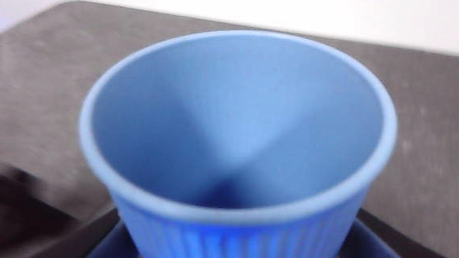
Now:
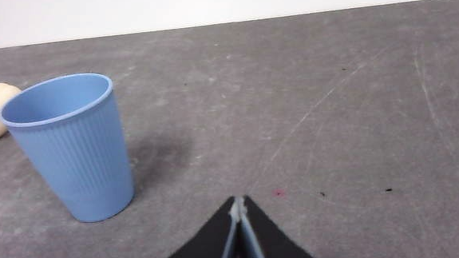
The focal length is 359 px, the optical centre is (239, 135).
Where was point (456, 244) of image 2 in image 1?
out of view
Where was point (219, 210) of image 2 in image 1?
on the gripper
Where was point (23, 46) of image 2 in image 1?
[192, 18]
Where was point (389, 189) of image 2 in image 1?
out of view
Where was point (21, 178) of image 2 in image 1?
hidden
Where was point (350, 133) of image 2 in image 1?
out of view
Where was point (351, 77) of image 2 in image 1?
out of view
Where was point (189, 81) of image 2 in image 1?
hidden
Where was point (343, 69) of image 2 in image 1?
out of view
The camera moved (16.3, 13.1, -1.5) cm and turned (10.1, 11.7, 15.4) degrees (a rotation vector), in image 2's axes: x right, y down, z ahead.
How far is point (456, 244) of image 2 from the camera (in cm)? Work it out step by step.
Match in image 1: out of view, so can't triangulate
Estimated depth ≈ 24.1 cm
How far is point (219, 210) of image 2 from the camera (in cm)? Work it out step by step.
Match in image 1: it moves with the camera, so can't triangulate
Estimated depth ≈ 11.6 cm
